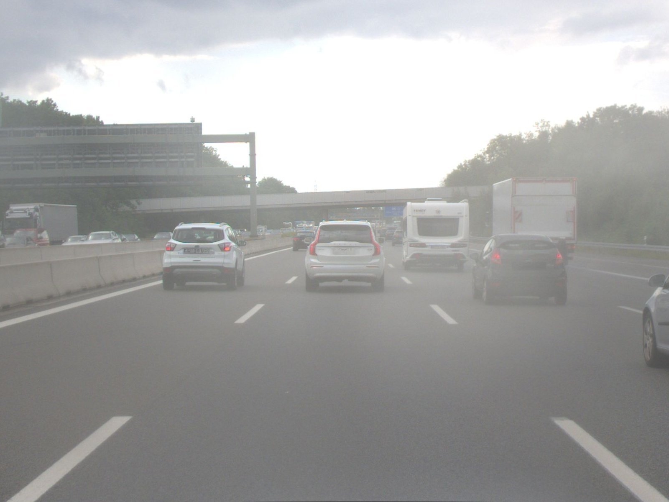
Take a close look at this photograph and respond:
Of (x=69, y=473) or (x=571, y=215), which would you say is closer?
(x=69, y=473)

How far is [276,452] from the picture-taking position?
9.83m

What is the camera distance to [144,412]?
39.0ft

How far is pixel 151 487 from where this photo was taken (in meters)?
8.47

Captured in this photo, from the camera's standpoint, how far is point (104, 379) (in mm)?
14563

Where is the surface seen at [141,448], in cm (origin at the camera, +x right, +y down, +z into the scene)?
(-134, 136, 996)

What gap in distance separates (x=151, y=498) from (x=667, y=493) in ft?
9.75

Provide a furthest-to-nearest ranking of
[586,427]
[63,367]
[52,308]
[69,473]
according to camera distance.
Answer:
[52,308] → [63,367] → [586,427] → [69,473]

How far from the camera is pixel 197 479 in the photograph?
8835mm

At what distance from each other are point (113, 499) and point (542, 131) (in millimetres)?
47192

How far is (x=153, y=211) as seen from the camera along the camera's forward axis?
33.5 metres

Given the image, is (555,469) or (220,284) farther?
(220,284)

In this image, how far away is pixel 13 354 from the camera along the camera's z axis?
1715 centimetres

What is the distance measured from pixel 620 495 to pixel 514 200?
46355mm

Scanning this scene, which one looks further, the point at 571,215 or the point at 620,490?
the point at 571,215

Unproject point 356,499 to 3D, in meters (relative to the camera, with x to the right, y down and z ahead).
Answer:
(0.12, 1.40, 8.10)

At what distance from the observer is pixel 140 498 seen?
8.28m

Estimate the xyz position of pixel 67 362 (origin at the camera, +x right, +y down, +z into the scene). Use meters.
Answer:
(-3.06, 1.27, 16.52)

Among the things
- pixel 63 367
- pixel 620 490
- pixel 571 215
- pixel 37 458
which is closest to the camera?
pixel 620 490

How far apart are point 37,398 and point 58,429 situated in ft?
6.98

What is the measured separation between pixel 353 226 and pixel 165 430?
2253cm

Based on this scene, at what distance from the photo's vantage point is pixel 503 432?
10679 millimetres

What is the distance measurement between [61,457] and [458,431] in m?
3.13
